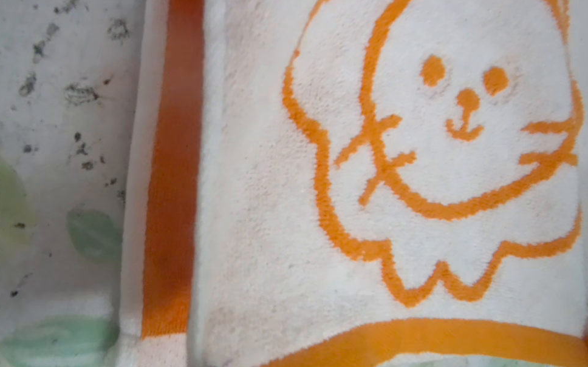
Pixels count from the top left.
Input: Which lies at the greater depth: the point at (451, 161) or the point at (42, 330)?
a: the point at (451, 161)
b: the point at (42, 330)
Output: a
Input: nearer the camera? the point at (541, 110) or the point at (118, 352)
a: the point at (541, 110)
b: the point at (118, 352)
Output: b
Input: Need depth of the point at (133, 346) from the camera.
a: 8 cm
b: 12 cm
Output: b
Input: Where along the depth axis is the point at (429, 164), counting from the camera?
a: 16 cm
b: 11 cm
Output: a
